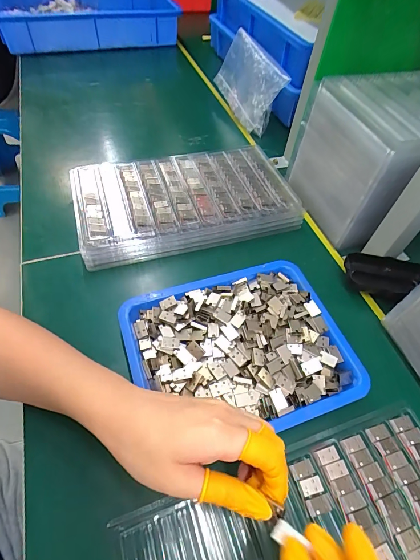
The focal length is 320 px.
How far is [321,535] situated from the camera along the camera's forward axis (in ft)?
0.614

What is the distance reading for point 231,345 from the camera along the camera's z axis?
1.053ft

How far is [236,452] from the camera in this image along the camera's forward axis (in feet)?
0.658

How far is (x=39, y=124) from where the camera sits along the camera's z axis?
747 mm

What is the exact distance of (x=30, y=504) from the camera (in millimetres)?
256

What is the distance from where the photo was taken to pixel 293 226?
1.489 ft

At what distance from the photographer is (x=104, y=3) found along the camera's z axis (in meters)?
0.679

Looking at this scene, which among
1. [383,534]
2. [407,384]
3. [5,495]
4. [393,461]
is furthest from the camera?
[5,495]

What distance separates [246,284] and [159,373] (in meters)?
0.139

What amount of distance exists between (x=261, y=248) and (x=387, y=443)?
268 mm

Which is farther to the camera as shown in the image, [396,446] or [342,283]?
[342,283]

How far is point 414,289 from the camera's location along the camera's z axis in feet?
1.059

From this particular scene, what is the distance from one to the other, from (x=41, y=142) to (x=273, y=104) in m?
0.563

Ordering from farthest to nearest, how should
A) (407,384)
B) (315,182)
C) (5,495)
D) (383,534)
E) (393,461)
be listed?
(315,182)
(5,495)
(407,384)
(393,461)
(383,534)

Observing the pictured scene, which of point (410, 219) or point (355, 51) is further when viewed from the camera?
point (355, 51)

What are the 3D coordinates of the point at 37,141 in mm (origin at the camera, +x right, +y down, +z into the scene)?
(-423, -339, 785)

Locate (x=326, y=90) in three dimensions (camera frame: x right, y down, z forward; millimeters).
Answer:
(150, -245, 415)

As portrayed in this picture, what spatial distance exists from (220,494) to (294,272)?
252mm

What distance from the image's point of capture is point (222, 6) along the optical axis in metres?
0.691

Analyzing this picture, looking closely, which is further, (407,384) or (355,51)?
(355,51)

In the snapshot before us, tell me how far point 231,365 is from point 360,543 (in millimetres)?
165

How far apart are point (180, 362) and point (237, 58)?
0.584 m

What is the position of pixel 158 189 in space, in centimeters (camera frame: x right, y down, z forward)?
(-7.2, -12.6, 44.8)
